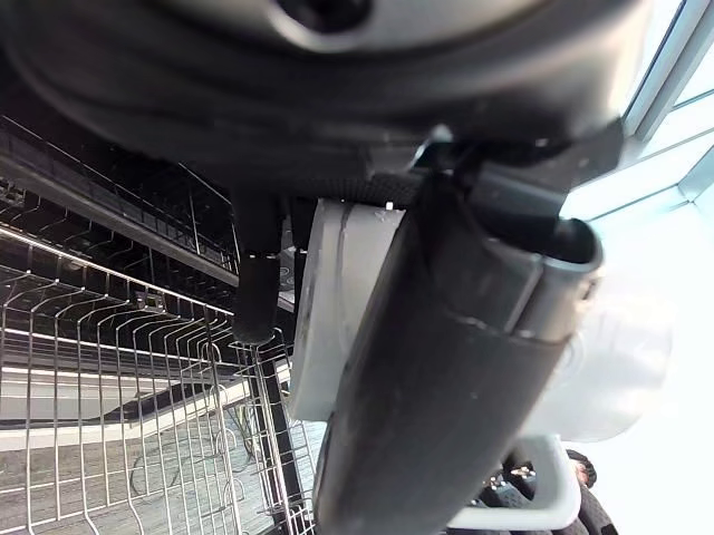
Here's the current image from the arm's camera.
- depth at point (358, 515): 71 millimetres
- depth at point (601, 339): 107 millimetres
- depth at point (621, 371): 108 millimetres
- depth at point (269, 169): 60 millimetres
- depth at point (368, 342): 64 millimetres
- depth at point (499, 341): 52 millimetres
